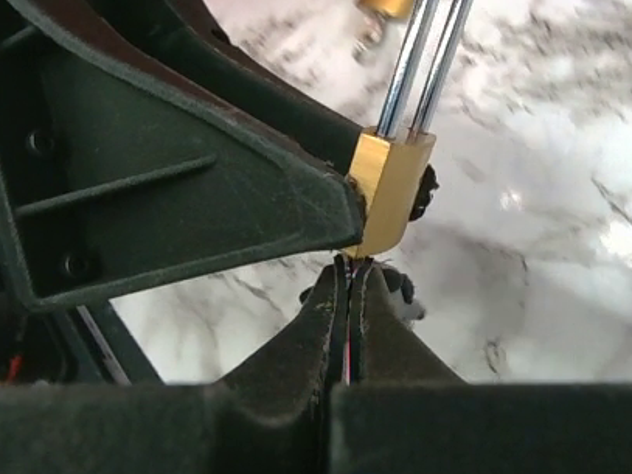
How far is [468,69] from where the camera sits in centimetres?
26.8

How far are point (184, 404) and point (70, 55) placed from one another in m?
0.130

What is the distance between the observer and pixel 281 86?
16.5 cm

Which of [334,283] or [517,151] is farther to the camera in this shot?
[517,151]

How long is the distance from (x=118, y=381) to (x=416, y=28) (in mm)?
351

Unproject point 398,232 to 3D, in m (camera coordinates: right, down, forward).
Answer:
(0.019, -0.001, 0.137)

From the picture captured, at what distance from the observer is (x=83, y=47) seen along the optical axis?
0.135 metres

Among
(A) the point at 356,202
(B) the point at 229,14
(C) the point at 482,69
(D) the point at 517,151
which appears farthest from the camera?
(B) the point at 229,14

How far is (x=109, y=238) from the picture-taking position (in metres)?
0.150

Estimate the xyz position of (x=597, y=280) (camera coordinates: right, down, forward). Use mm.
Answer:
(96, 15, 201)

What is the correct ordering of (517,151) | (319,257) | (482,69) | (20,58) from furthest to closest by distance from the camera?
(319,257) → (482,69) → (517,151) → (20,58)

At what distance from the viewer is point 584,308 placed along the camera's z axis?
202mm

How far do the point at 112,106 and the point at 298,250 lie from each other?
0.056 m

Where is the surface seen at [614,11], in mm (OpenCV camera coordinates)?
(116, -88, 222)

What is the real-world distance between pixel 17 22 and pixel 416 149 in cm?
10.0

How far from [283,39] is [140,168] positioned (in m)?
0.266

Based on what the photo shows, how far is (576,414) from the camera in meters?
0.032

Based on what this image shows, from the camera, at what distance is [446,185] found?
25.9 cm

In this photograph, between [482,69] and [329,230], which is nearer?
[329,230]

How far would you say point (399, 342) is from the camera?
0.317 feet

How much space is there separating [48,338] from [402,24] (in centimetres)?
33.9

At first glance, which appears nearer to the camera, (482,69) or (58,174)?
(58,174)

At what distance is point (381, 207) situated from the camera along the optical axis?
0.417ft
